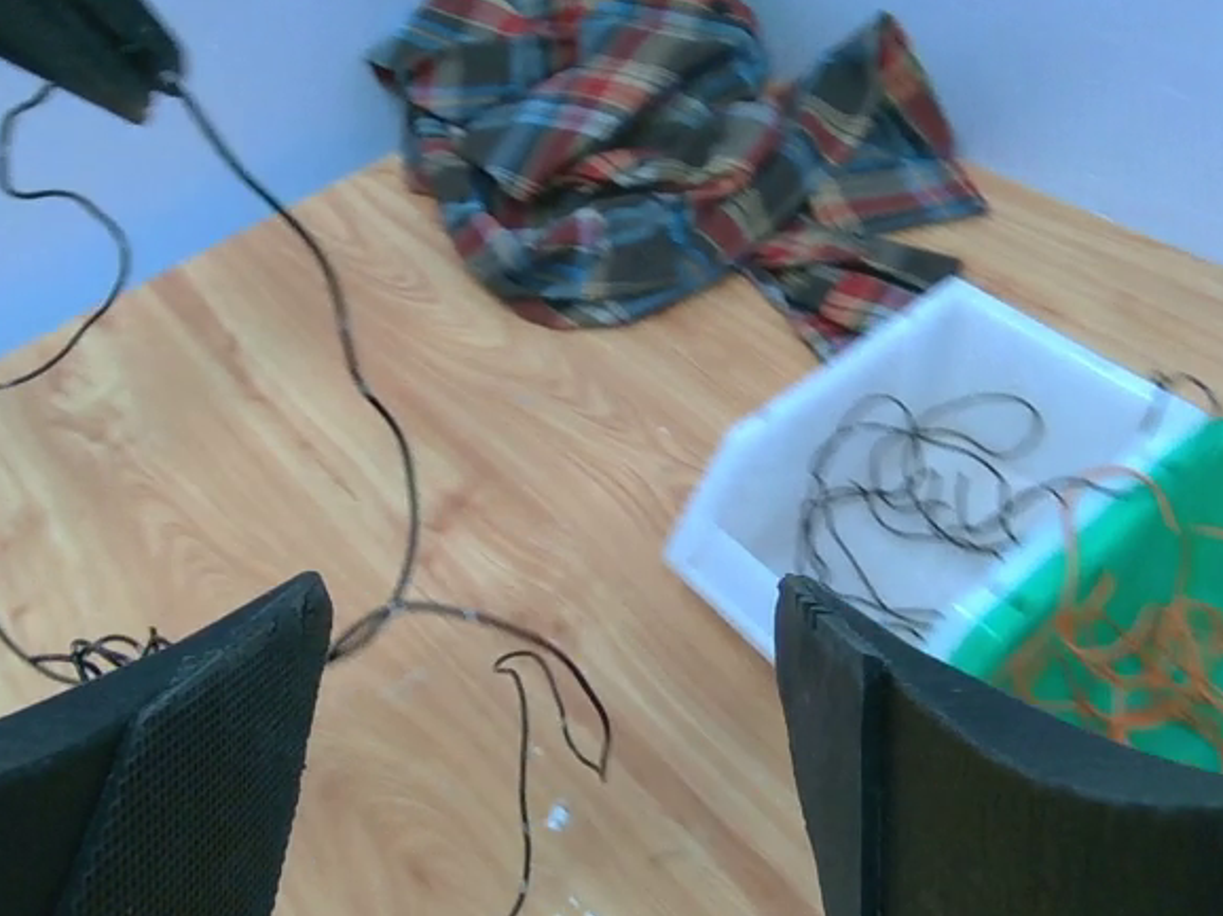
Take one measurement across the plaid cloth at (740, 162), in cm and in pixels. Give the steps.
Actual size ≈ 38.9 cm
Endpoints: (408, 128), (972, 187)
Apparent size = √((972 - 408)² + (187 - 128)²) = 567 px
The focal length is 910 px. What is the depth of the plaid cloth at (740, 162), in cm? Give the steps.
Distance from the camera = focal length × actual size / apparent size = 910 × 38.9 / 567 = 62.4 cm
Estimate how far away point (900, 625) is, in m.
0.390
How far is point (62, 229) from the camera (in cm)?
61.3
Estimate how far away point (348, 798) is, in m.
0.372
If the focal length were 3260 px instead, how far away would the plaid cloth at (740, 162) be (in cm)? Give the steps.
Distance from the camera = focal length × actual size / apparent size = 3260 × 38.9 / 567 = 223.7 cm
